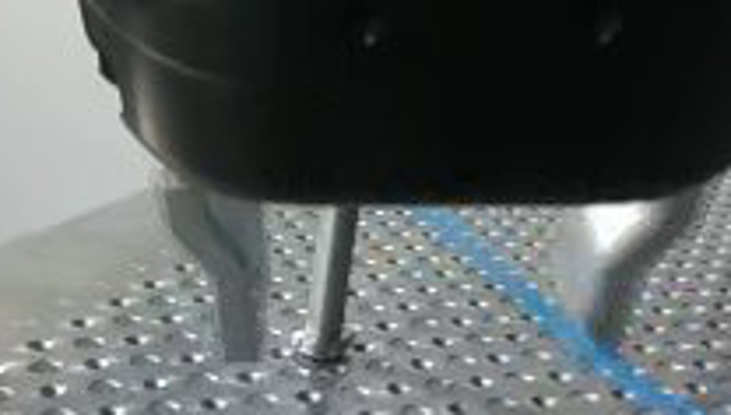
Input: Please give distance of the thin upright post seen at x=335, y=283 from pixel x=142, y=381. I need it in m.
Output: Approximately 0.06m
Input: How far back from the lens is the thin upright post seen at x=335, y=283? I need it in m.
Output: Approximately 0.32m
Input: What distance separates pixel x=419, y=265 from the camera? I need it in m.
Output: Approximately 0.42m
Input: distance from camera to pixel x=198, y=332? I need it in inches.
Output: Approximately 13in
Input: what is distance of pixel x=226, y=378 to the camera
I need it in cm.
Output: Approximately 31cm
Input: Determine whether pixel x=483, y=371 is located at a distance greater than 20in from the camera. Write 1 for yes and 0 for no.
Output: 0
